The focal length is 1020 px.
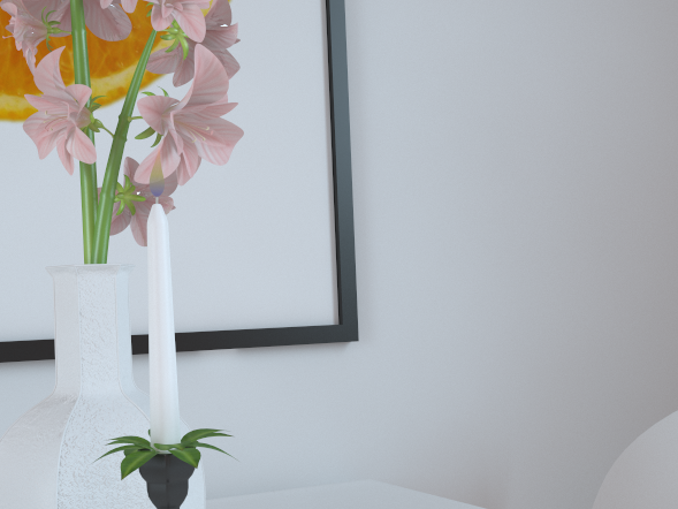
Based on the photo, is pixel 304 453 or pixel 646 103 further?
pixel 646 103

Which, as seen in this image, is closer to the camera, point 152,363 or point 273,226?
point 152,363

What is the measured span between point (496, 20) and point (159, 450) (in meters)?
0.99

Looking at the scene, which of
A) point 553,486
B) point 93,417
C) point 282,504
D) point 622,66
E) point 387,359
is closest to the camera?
point 93,417

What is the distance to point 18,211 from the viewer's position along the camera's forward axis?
1031 millimetres

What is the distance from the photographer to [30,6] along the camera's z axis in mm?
764

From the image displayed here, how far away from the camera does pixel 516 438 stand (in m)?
1.35

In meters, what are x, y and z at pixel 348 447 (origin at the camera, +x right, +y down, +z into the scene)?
(0.01, 0.23, 1.22)

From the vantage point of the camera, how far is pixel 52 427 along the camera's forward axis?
632 millimetres

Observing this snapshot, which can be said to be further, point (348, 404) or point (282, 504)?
point (348, 404)

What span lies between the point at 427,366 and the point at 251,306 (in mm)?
260

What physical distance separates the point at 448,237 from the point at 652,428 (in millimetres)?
335

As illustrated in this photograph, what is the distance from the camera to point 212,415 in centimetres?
114

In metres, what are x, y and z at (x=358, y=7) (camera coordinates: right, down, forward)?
(0.02, -0.30, 1.27)

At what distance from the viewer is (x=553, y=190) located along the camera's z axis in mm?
1406

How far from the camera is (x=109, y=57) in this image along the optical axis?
1.09 metres

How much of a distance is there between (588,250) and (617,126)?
19cm

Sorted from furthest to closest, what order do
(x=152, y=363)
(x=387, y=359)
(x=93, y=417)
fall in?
1. (x=387, y=359)
2. (x=93, y=417)
3. (x=152, y=363)

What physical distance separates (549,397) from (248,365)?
448 millimetres

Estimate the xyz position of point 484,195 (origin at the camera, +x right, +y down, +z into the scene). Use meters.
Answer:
(0.19, -0.08, 1.35)

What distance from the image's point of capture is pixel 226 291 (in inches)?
45.0

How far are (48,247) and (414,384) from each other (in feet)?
1.60

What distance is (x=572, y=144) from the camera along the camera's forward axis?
1.43m
